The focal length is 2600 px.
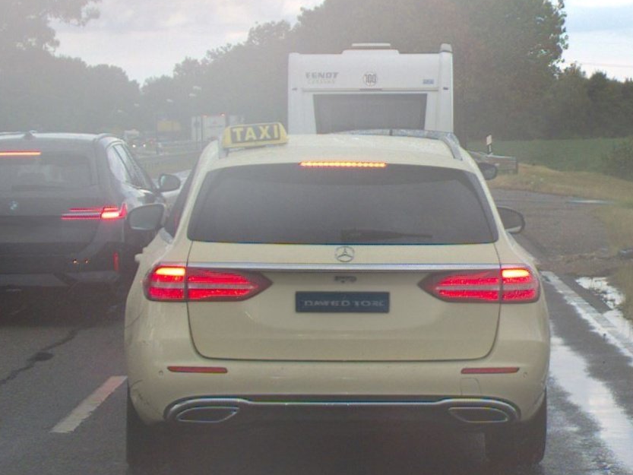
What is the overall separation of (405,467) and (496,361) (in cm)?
85

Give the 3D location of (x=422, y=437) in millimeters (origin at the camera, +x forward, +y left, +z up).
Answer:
(10444, -425, -795)

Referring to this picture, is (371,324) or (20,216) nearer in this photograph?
(371,324)

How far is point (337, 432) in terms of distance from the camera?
34.1ft

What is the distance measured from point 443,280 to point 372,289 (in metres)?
0.29

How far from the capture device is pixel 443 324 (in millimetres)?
10451

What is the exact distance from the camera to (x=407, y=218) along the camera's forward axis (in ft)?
34.3

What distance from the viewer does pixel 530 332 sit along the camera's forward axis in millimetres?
10474

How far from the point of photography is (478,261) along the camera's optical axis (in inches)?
413

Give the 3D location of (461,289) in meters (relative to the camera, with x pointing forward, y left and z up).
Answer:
(10.44, -0.58, -0.21)

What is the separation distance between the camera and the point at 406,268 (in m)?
10.4

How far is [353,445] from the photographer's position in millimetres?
10517

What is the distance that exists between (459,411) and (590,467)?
46.8 inches

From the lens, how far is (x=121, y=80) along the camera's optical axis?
763 inches

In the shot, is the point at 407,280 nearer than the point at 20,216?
Yes

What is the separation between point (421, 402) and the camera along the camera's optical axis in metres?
10.4

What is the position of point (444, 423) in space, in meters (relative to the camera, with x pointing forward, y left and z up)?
(10.38, -0.51, -0.74)

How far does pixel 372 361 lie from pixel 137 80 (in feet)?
30.4

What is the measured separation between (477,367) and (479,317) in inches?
7.9

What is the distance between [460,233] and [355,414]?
2.78ft
